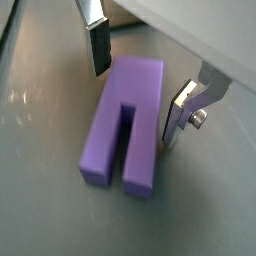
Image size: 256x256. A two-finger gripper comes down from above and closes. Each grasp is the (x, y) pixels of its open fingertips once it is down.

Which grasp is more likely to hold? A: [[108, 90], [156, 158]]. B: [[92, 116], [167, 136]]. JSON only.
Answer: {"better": "B", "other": "too_narrow"}

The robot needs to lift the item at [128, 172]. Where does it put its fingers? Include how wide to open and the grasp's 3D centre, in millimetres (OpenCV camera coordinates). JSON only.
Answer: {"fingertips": [[91, 112], [170, 128]], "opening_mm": 75, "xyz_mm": [4, -6, 145]}

